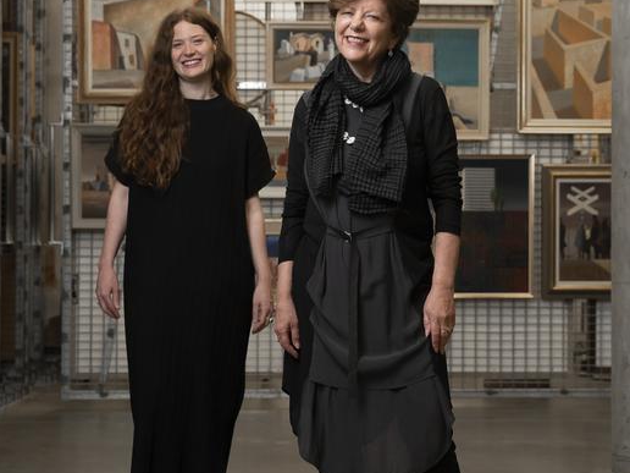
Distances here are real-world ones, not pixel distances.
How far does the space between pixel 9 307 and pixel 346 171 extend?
7520 mm

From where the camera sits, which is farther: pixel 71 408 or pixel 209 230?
pixel 71 408

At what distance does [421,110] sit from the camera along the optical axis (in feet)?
11.8

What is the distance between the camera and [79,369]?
988 cm

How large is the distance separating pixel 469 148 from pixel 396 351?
257 inches

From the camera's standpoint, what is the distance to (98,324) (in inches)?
389

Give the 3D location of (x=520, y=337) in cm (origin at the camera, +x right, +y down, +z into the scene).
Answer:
(136, 67, 985)

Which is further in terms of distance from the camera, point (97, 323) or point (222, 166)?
point (97, 323)

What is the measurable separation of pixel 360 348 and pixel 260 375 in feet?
20.9

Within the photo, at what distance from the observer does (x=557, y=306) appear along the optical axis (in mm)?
9866

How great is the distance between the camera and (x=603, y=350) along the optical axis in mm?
9867

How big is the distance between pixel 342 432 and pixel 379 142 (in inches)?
27.2

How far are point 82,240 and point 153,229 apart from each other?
16.9 feet

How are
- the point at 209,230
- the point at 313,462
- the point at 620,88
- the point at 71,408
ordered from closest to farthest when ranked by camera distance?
the point at 313,462
the point at 209,230
the point at 620,88
the point at 71,408

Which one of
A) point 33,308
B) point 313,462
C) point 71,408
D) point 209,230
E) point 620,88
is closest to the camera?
point 313,462

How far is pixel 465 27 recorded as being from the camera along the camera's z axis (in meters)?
9.78

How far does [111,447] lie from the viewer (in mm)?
7246

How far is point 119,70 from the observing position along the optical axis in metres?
9.65

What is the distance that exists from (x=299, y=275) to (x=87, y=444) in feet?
13.2

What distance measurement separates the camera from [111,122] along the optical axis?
9.85 metres

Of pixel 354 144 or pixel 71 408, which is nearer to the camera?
pixel 354 144

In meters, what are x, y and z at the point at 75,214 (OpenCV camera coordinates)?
(-1.57, -0.14, 9.78)

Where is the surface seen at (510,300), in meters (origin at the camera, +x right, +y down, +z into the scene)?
(1.30, 0.42, 9.88)
